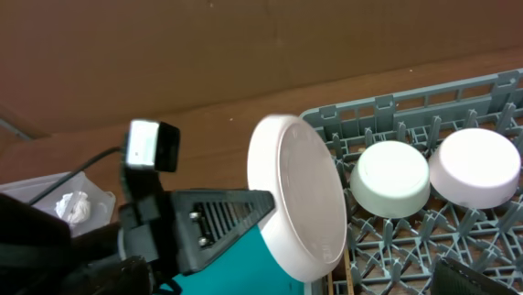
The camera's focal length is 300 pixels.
Is the gripper pointing at the white bowl near (291, 169) tightly enough, meaning within 40 mm? Format: JSON

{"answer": false}

right of the claw: the grey dish rack near (518, 239)? Format: JSON

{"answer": true}

What's the along-axis gap between the gripper tips and the white bowl near (291, 169)? Give it in mm. Format: JSON

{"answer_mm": 187}

would 600 mm of forward travel leave the gripper short of the grey dish rack near (518, 239)
Format: JSON

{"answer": false}

